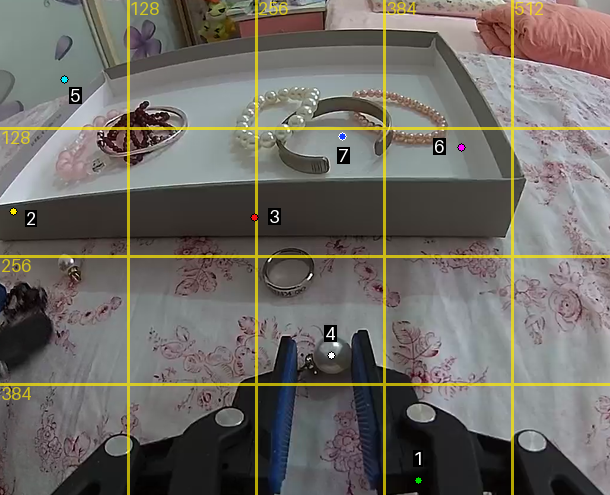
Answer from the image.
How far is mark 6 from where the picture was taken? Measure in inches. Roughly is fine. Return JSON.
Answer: {"estimate_in": 8}
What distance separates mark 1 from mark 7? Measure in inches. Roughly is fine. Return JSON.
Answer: {"estimate_in": 7}
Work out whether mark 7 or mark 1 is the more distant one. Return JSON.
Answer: {"estimate": "mark 7"}
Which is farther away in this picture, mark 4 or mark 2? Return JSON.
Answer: {"estimate": "mark 2"}
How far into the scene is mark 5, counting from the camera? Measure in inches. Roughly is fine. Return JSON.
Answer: {"estimate_in": 41}
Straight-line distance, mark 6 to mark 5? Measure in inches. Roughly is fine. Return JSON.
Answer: {"estimate_in": 56}
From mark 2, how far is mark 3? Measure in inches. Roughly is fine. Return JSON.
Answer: {"estimate_in": 6}
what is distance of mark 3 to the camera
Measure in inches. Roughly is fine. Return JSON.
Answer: {"estimate_in": 6}
